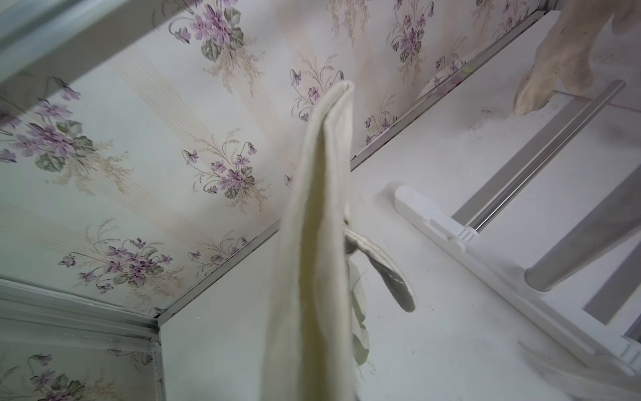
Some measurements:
Input: If you measured straight from the surface at column 208, row 75 to the surface at column 239, row 143 with a ruler, what would you get? Give it in inches. Just the number.
Output: 4.1
Input: Say whether the surface at column 208, row 75 sits closer to the lens than the surface at column 305, row 319 does. Reply YES or NO.
Output: NO.
Input: Checking: how far is the surface at column 128, row 365 from the surface at column 305, row 319? Give it in inches. Just the number.
Output: 21.5
Input: Along the viewing direction, how far away is the surface at column 128, row 365? Give it in inches. Just the number.
Output: 16.2
Input: Of the surface at column 291, row 23 and the surface at column 239, row 143, which has the smaller depth?
Output: surface at column 291, row 23
Input: Please estimate how far the surface at column 229, row 162 lies from the surface at column 254, row 251. Give it in inches. Just the number.
Output: 6.8
